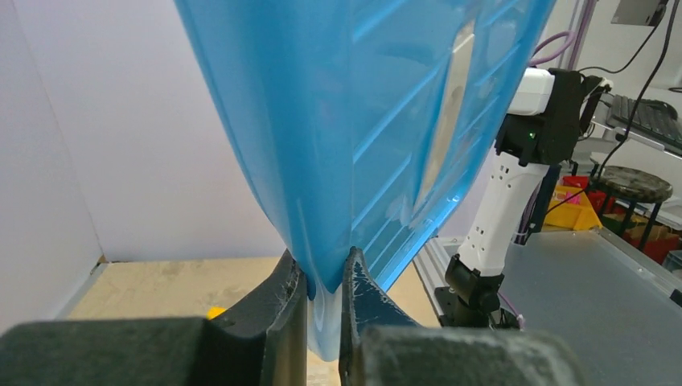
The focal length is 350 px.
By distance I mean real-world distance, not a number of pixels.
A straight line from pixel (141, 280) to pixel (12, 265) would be 21.6 centimeters long.
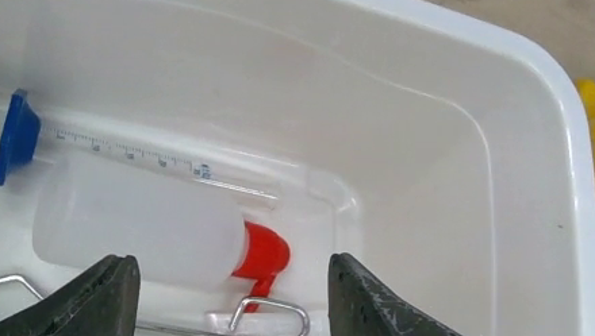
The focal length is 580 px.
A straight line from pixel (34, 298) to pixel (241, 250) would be 12.4 centimeters long.
